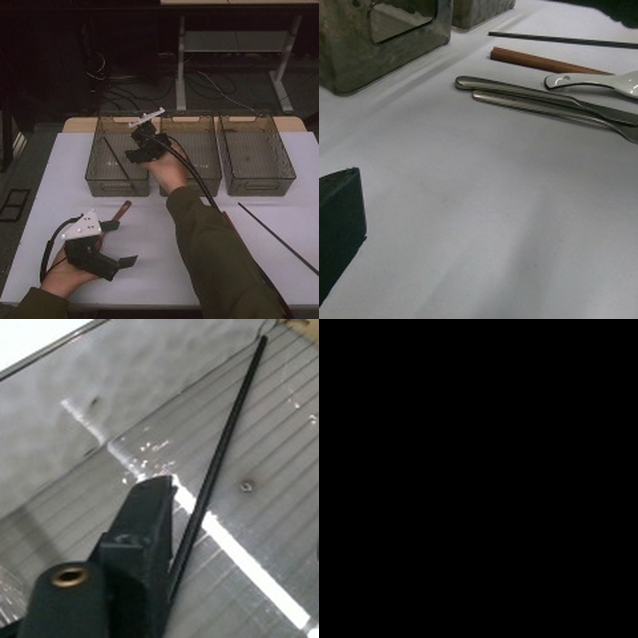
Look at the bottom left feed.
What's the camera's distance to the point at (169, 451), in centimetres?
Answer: Depth: 23.1cm.
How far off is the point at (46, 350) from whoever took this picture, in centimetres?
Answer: Around 17.6cm.
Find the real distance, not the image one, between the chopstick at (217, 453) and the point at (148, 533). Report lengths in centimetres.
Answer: Somewhere around 15.3cm.
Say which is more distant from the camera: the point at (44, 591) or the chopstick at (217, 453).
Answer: Probably the chopstick at (217, 453).
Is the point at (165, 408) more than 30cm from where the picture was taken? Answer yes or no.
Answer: No.
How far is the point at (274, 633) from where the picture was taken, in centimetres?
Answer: Its depth is about 17.7cm.
